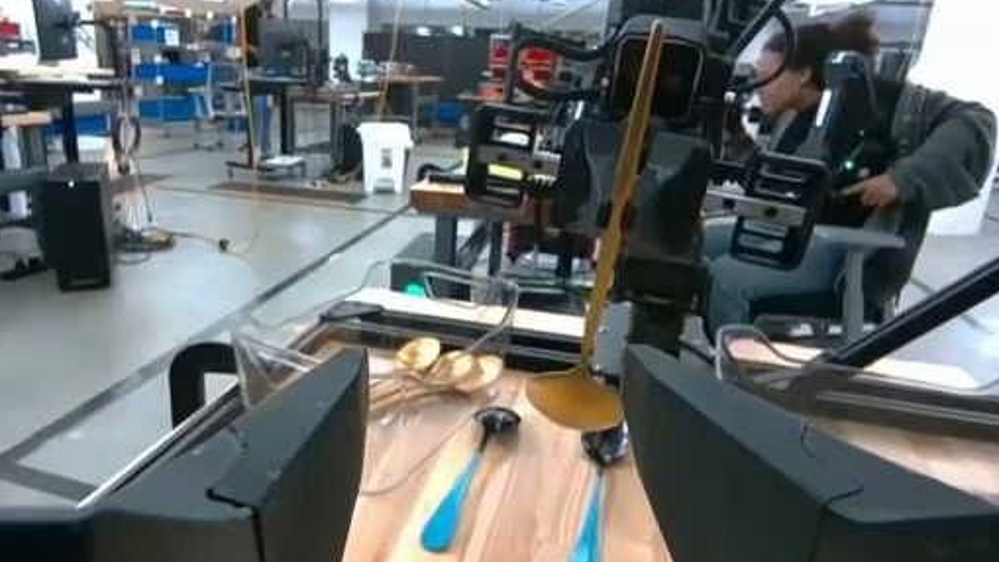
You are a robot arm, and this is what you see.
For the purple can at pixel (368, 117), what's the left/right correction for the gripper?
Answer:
not in this picture
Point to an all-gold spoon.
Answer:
(617, 223)
